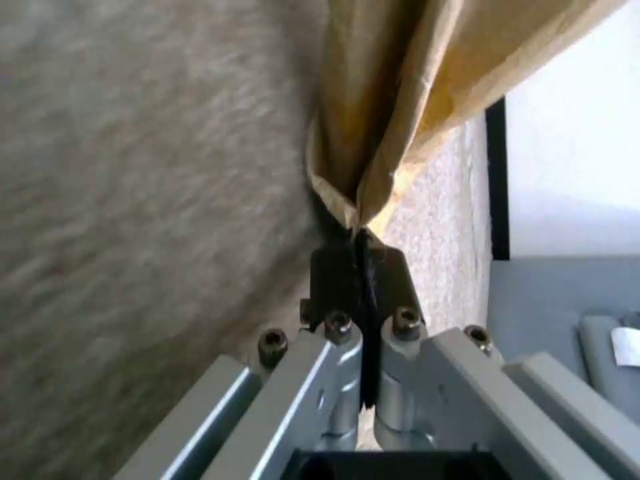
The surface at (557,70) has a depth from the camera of 74 centimeters.
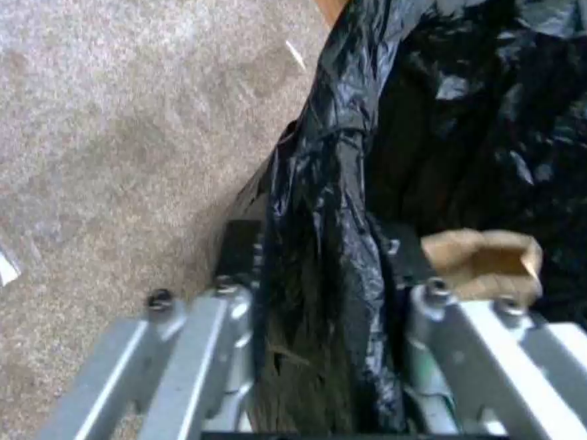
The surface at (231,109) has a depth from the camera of 41 centimeters.
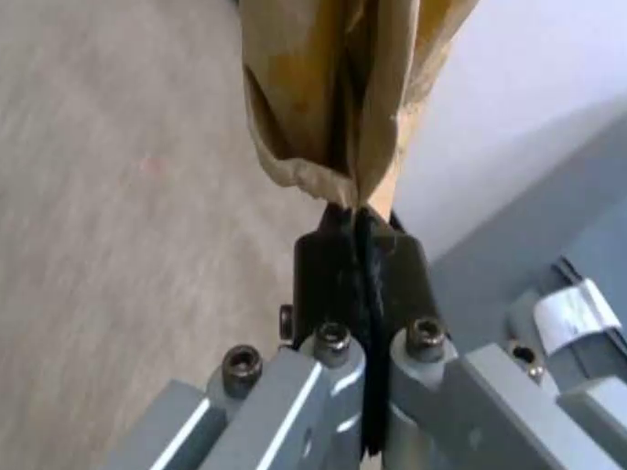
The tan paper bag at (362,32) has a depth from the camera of 11 centimeters.
